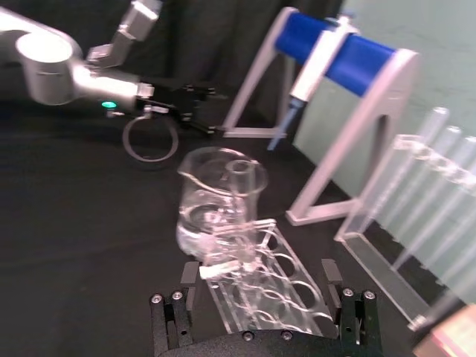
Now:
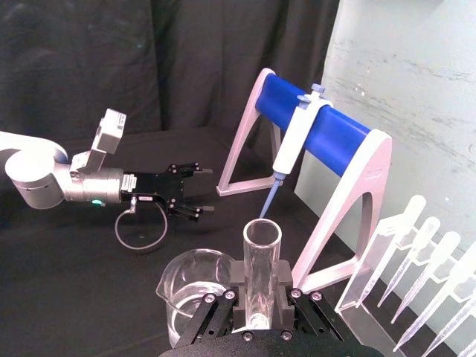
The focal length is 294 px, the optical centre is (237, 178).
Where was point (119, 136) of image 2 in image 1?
[152, 19]
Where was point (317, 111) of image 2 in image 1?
[343, 38]
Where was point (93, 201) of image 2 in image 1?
[105, 103]
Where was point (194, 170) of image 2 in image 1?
[207, 94]
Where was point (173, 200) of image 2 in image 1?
[188, 114]
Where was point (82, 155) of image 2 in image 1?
[102, 47]
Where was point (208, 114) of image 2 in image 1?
[213, 69]
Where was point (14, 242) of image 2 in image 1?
[13, 143]
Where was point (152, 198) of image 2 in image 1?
[167, 110]
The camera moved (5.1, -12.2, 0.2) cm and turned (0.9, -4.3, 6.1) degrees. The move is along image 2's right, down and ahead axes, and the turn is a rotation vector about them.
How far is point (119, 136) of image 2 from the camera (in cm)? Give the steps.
In image 1: (152, 19)
Lens distortion: small
Corrected for the turn = (152, 19) rotated by (-0.9, 4.3, -6.1) degrees = (160, 37)
Parallax in y = 37 - 136 = -99 px
Pixels from centre = 37 - 178 = -141 px
Depth = (focal length × move down - pixels from centre × move ahead) / parallax = (294 × (-12.2) - (-141) × 0.2) / (-99) = (-3586.8 - (-28.2)) / (-99) = -3558.6 / (-99) = 35.9 cm
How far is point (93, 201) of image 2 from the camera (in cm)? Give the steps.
In image 1: (105, 103)
Lens distortion: small
Corrected for the turn = (105, 103) rotated by (-0.9, 4.3, -6.1) degrees = (124, 123)
Parallax in y = 123 - 201 = -78 px
Pixels from centre = 123 - 178 = -55 px
Depth = (focal length × move down - pixels from centre × move ahead) / parallax = (294 × (-12.2) - (-55) × 0.2) / (-78) = (-3586.8 - (-11)) / (-78) = -3575.8 / (-78) = 45.8 cm
